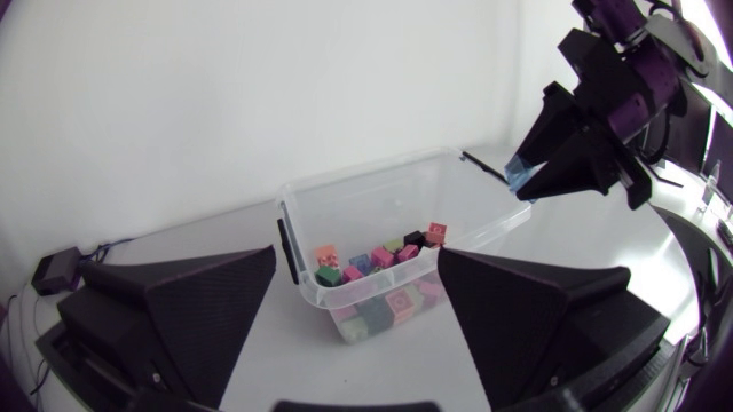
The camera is 35.0 cm above the table.
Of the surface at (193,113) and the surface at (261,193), the surface at (261,193) is lower.
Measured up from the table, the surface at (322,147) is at 10.2 cm.
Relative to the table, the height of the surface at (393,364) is 0.0 cm.
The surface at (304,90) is 24.6 cm above the table.
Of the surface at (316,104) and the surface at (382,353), the surface at (316,104) is higher.
